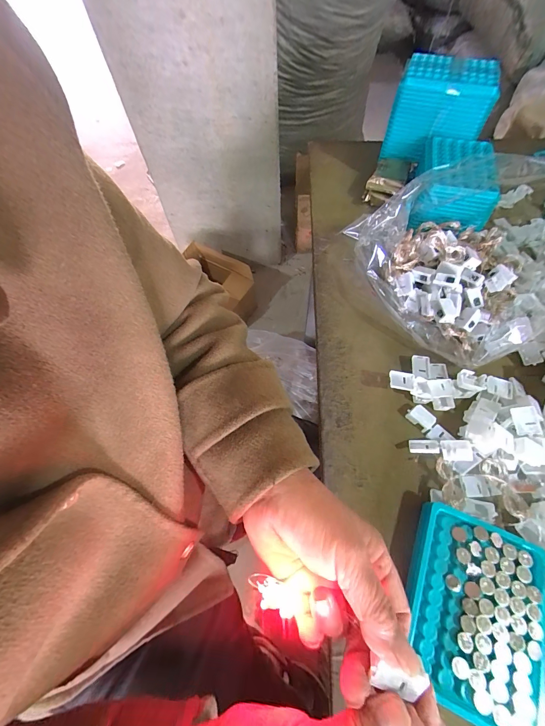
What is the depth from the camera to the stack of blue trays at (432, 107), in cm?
44.4
